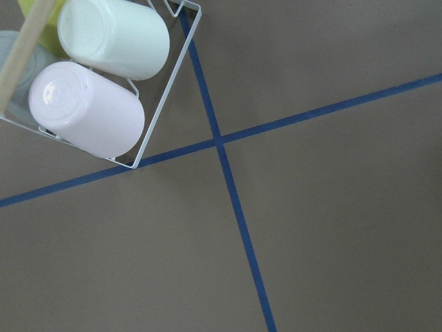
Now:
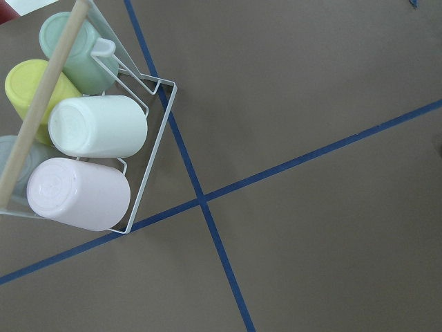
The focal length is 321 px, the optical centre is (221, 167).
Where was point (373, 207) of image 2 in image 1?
[404, 167]
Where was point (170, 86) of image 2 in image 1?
[194, 11]
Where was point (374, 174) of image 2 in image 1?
[409, 132]
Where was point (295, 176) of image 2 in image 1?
[324, 125]
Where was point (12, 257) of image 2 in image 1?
[5, 182]
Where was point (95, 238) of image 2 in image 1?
[98, 170]
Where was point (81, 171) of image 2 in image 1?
[94, 81]
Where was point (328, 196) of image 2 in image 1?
[356, 150]
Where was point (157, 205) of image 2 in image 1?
[169, 141]
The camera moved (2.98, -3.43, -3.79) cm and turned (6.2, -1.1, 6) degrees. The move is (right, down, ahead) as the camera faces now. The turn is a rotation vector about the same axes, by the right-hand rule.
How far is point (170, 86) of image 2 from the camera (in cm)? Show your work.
Match in image 1: (194, 11)
Lens distortion: small
Without the rotation = (194, 11) rotated by (-6.2, 1.1, -6) degrees = (188, 55)
Disparity in y = 55 − 86 = -31 px
Pixels from centre = 55 − 167 = -112 px
Depth = (focal length × move down − pixels from centre × move ahead) / disparity = (321 × (-3.43) − (-112) × (-3.79)) / (-31) = (-1101.03 − 424.48) / (-31) = -1525.51 / (-31) = 49.2 cm
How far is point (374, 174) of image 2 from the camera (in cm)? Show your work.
Match in image 1: (409, 132)
Lens distortion: small
Without the rotation = (409, 132) rotated by (-6.2, 1.1, -6) degrees = (413, 147)
Disparity in x = 413 − 374 = 39 px
Pixels from centre = 413 − 221 = 192 px
Depth = (focal length × move right − pixels from centre × move ahead) / disparity = (321 × 2.98 − 192 × (-3.79)) / 39 = (956.58 − (-727.68)) / 39 = 1684.26 / 39 = 43.2 cm
